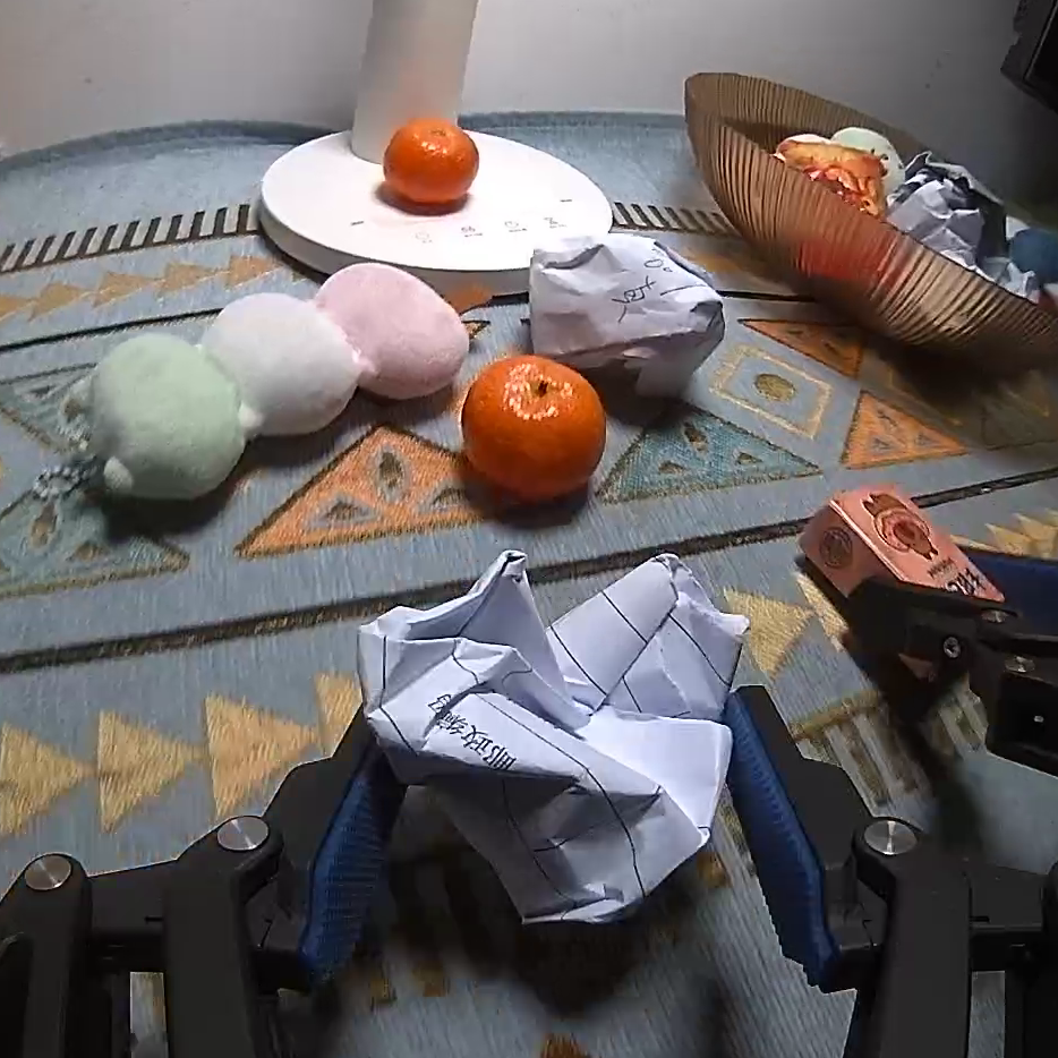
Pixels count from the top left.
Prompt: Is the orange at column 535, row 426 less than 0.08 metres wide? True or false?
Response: True

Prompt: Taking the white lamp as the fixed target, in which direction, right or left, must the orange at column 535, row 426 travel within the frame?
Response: left

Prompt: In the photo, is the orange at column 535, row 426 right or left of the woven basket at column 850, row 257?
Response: left

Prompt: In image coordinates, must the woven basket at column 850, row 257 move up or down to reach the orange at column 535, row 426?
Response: down

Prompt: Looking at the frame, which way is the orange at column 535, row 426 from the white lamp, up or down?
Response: down

